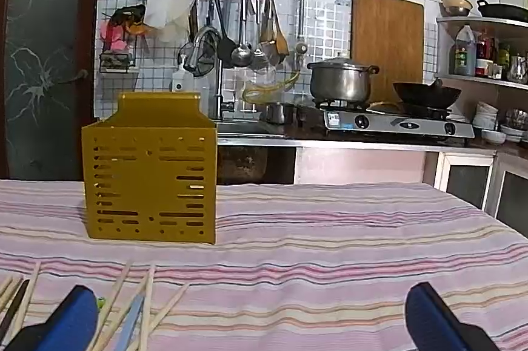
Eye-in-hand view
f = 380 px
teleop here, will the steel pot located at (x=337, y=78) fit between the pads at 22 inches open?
yes
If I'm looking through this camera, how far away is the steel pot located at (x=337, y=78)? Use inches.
53.8
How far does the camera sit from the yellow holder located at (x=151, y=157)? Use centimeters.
39.6
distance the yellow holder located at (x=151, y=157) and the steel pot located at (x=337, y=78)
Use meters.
1.123
